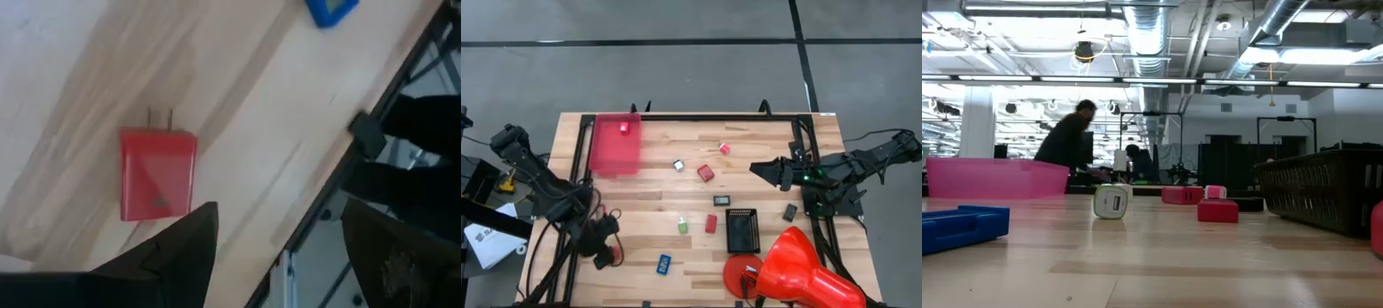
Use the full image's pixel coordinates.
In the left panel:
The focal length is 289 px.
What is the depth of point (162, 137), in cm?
18.1
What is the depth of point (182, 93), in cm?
20.3
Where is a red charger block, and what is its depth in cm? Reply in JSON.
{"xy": [156, 174], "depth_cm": 18.4}
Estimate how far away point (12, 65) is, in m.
0.153
